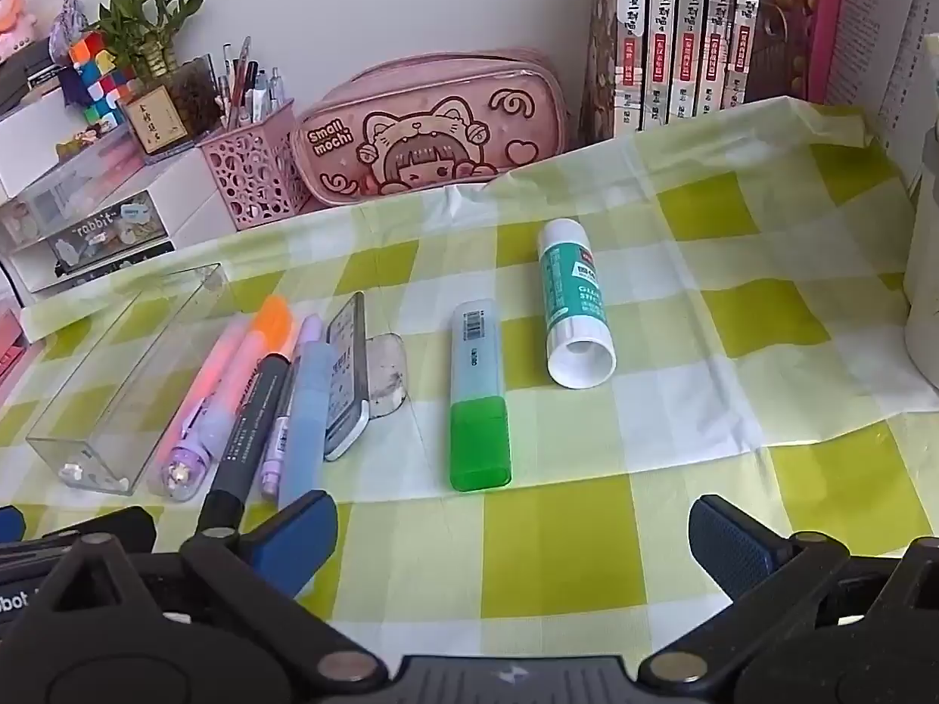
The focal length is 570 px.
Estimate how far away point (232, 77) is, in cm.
41.6
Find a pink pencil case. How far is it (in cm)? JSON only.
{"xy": [421, 121], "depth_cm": 40.3}
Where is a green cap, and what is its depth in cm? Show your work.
Location: (480, 456)
Endpoints: (449, 445), (509, 442)
Size in the image = √((509 - 449)² + (445 - 442)²) = 60 px
True size ≈ 2.4 cm
Depth = focal length × true size / size in the image = 570 × 2.4 / 60 = 22.8 cm
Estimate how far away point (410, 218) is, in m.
0.403
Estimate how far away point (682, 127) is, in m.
0.320
